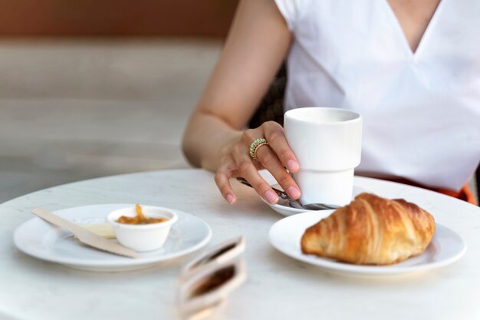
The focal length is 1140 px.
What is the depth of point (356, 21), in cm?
159.0
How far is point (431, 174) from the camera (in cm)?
158.0
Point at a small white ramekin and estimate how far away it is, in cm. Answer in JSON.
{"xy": [143, 231], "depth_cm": 104.2}
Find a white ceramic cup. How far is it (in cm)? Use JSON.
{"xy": [324, 152], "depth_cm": 118.4}
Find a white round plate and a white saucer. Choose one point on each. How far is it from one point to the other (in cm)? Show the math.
White round plate: at (425, 261), depth ≈ 105.1 cm
White saucer: at (101, 260), depth ≈ 102.2 cm
Offset across the image ≈ 29.6 cm
Depth offset = 105.1 - 102.2 = 2.9 cm
Distance = sqrt(offset across the image^2 + depth offset^2) = sqrt(29.6^2 + 2.9^2) = 29.7 cm
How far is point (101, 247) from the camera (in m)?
1.06
